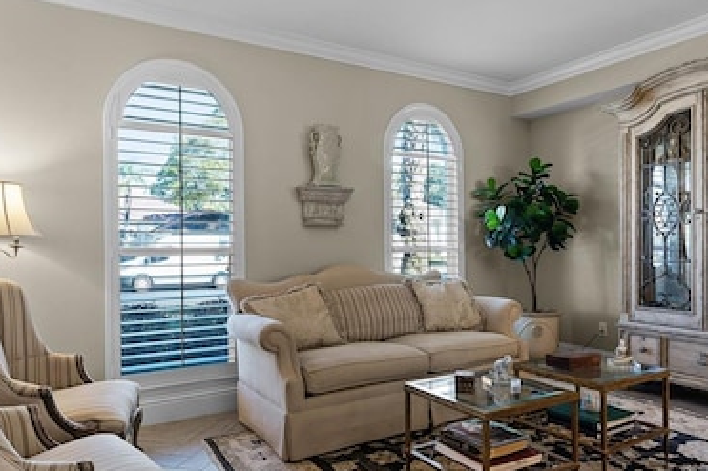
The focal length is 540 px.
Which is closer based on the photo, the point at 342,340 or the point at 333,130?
the point at 342,340

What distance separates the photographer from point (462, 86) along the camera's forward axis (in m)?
5.26

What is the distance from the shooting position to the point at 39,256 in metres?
3.42

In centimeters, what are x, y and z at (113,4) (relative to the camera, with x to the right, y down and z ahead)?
(-157, -151, 365)

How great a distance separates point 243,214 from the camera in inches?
160

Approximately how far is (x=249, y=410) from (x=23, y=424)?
1.61 meters

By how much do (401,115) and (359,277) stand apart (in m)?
1.57

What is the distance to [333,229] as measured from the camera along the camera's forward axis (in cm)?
448

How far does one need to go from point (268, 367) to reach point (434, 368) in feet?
3.44

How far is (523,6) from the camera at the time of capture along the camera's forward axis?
12.3 ft

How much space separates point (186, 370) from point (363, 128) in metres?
2.40

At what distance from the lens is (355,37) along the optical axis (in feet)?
14.1

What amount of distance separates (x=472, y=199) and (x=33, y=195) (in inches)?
145

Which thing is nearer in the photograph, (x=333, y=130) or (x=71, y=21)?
(x=71, y=21)

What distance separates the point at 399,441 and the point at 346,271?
1497 millimetres

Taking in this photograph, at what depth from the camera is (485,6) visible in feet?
12.3

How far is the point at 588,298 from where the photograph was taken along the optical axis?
5081 mm

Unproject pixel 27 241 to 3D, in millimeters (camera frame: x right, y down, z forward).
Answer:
(-2006, 40, 3401)

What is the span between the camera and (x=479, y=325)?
13.6ft

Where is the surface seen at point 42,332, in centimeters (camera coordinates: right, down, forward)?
(-193, 61, 342)

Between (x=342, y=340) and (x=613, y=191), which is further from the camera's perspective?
(x=613, y=191)

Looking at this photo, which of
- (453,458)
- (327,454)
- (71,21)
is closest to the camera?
(453,458)

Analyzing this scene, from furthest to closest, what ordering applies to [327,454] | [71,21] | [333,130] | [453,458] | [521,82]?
[521,82], [333,130], [71,21], [327,454], [453,458]
